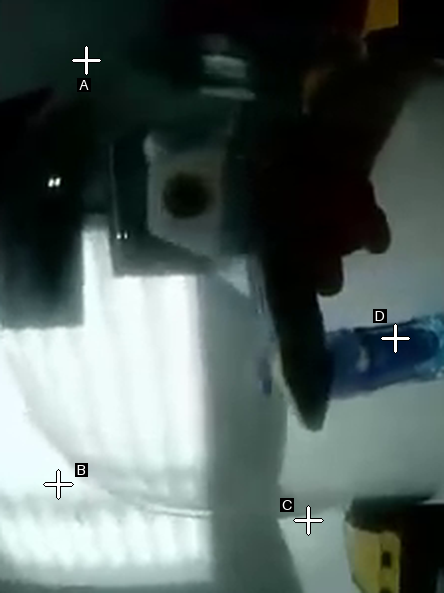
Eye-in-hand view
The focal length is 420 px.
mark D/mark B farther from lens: mark B
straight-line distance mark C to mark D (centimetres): 69.6
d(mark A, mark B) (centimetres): 151.5
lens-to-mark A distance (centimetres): 96.9
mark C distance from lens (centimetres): 88.3
